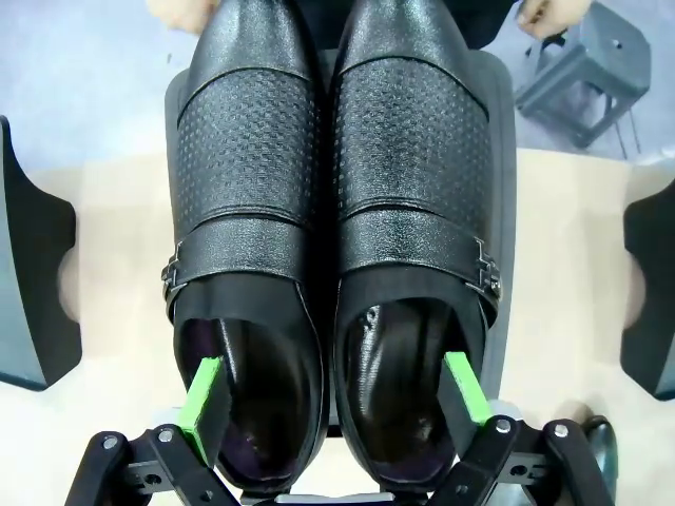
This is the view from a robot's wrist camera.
Prompt: Given pixel (449,67) and pixel (59,99), return the one farther from the camera.
1) pixel (59,99)
2) pixel (449,67)
Response: 1

Prompt: At what distance from the camera does pixel (115,342) appear?
1) 182 mm
2) 103 mm
3) 322 mm
Response: 3

Prompt: In this picture, how far from the camera is pixel (601,189)?
1) 726 mm
2) 307 mm
3) 472 mm
Response: 2

